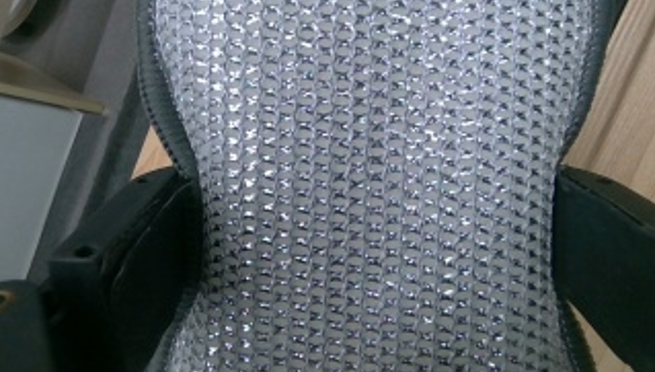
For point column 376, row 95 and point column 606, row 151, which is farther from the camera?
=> point column 606, row 151
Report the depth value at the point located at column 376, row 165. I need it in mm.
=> 82 mm
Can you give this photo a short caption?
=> Gripper holding a shiny silver mesh pad
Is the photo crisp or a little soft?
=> It is a little soft and grainy, though the main textures are still visible.
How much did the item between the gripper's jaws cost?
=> Can't tell from the photo.
